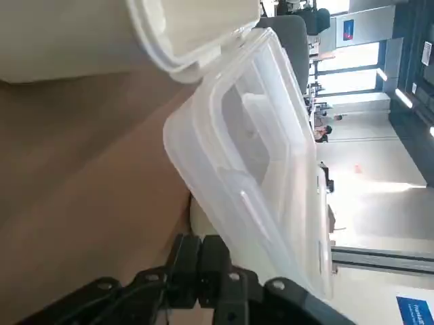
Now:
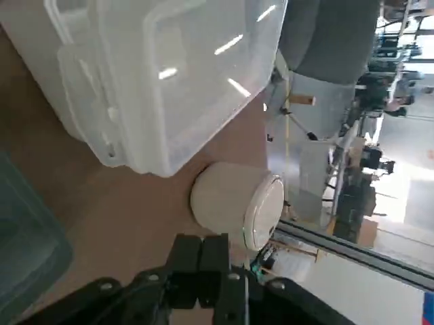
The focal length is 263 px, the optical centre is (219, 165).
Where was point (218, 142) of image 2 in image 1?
hidden
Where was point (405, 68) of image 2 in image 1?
[316, 101]
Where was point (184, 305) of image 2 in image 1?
on the gripper
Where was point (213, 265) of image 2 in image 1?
on the gripper
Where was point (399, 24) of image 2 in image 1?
hidden
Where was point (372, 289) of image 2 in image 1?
[351, 309]
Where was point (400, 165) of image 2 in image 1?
[336, 183]
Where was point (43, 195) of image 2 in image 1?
out of view
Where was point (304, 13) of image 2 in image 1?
hidden
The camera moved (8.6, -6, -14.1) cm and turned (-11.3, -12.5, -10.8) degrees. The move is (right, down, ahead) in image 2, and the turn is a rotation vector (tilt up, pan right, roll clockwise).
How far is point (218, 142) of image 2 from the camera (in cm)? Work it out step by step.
Match in image 1: hidden, so can't triangulate
Estimated depth ~ 52.4 cm
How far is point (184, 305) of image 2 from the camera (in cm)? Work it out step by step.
Match in image 1: it moves with the camera, so can't triangulate
Estimated depth ~ 11.4 cm
